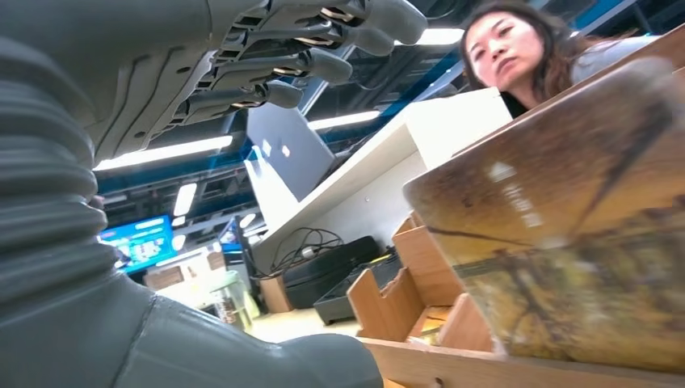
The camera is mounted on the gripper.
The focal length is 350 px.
1. What's the z-distance of the spot at pixel 456,162 from the camera? Tell me briefly.
From where the picture was taken, the spot at pixel 456,162 is about 7.2 centimetres away.
